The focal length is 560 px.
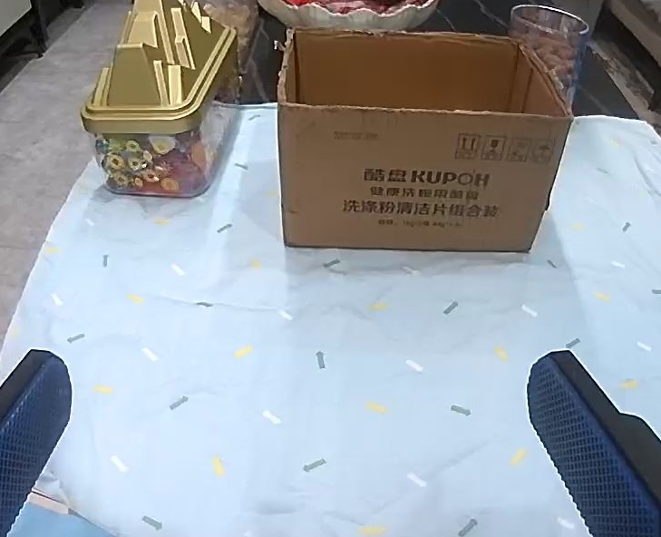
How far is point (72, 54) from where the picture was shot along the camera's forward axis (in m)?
1.67

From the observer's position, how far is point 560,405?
9.9 cm

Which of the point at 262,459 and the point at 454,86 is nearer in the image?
the point at 262,459

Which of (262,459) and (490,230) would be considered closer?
(262,459)

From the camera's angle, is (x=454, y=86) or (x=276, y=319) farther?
(x=454, y=86)

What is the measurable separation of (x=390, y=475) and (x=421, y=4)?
0.60m

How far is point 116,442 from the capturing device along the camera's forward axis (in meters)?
0.37

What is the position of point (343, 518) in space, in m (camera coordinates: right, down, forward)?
(0.010, 0.166, 0.344)

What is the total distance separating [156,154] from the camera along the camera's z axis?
516mm

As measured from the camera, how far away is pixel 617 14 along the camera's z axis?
5.230 feet

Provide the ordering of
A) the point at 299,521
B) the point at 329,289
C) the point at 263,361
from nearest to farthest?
1. the point at 299,521
2. the point at 263,361
3. the point at 329,289

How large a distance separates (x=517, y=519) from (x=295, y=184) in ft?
1.01

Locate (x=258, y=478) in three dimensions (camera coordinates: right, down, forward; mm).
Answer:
(-47, 145, 363)

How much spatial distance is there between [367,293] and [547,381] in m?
0.37

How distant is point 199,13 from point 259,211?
23.9cm

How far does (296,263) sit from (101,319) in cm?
17.8

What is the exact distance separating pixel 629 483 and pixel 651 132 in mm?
729

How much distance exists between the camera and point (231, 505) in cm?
34.9

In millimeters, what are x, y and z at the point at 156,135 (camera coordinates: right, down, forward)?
(-164, -123, 497)

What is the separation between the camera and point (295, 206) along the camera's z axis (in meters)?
0.47

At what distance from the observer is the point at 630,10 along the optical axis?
4.846 feet

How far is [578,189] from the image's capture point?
0.57 meters

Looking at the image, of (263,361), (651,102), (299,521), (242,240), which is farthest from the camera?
(651,102)
